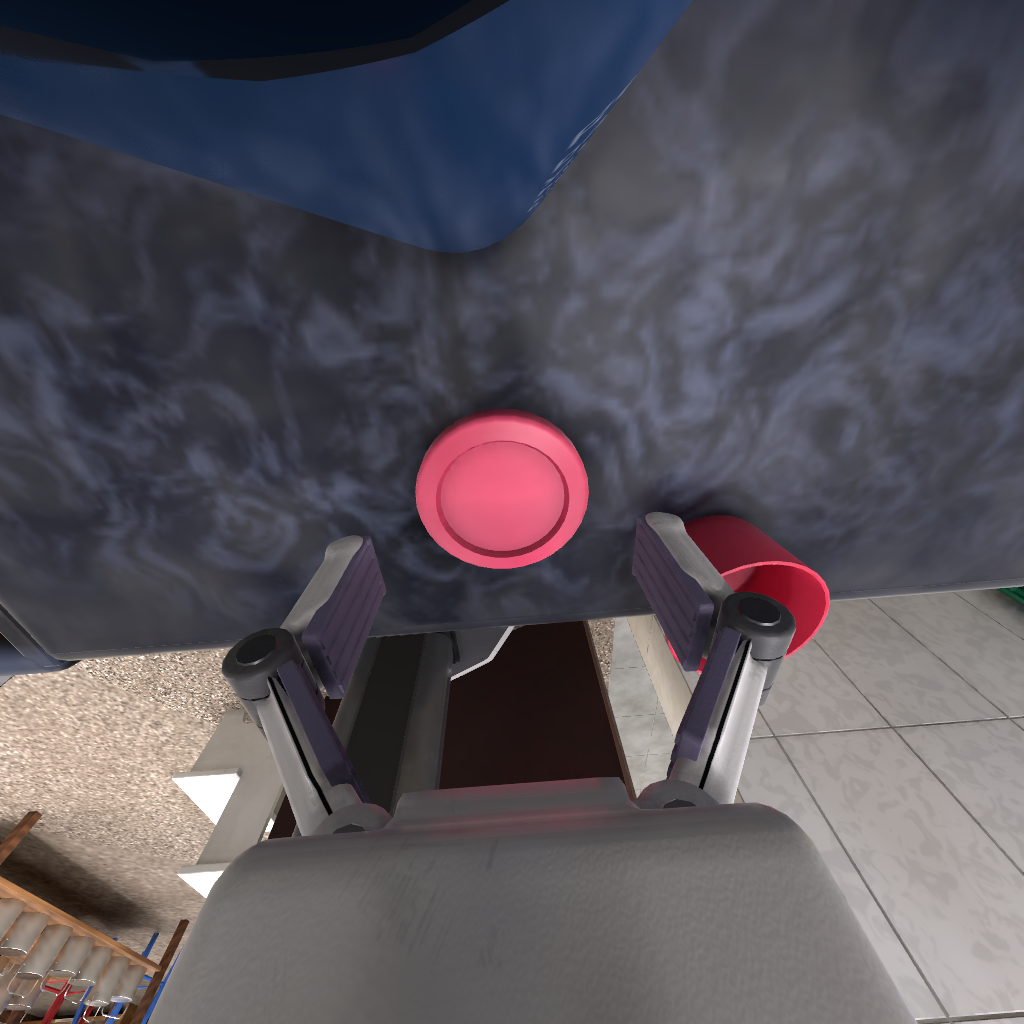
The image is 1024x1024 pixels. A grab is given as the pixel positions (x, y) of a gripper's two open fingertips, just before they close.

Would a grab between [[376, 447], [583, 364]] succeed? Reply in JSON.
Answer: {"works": false, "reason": "slips"}

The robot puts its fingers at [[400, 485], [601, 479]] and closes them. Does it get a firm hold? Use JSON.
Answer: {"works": true}

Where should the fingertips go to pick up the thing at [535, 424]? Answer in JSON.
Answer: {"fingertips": [[398, 494], [603, 487]]}

